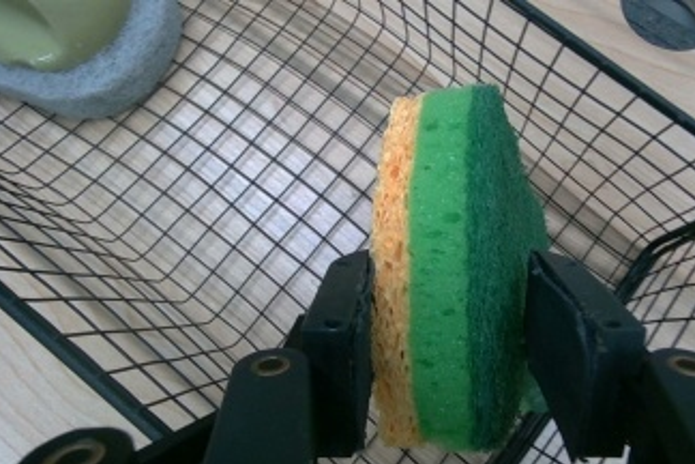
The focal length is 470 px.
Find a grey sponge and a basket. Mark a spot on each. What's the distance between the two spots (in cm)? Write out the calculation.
Grey sponge: at (99, 89), depth ≈ 18.5 cm
Basket: at (159, 222), depth ≈ 19.2 cm
Gap in the image plane ≈ 5.7 cm
Depth gap = 19.2 - 18.5 = 0.7 cm
Distance = √(gap in the image plane² + depth gap²) = √(5.7² + 0.7²) = 5.7 cm
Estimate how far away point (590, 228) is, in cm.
19.4
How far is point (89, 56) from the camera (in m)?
0.18
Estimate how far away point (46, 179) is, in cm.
19.5
